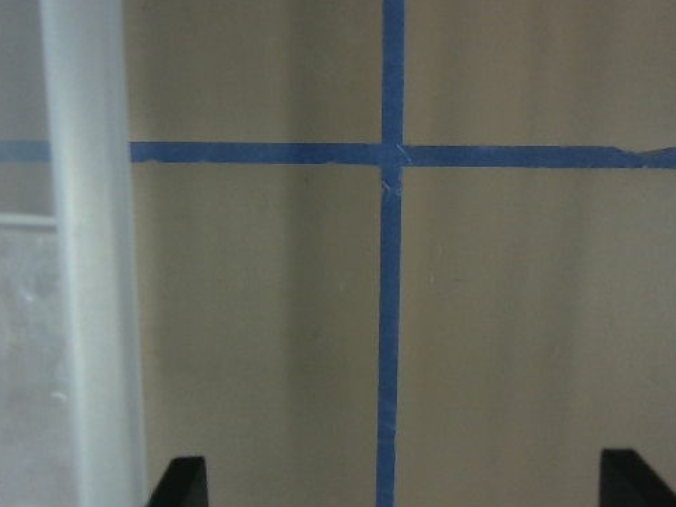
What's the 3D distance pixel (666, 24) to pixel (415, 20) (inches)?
4.3

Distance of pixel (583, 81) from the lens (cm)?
28.7

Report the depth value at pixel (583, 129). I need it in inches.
11.5

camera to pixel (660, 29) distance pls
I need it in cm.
27.8

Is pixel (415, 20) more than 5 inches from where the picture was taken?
Yes

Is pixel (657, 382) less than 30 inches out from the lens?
Yes

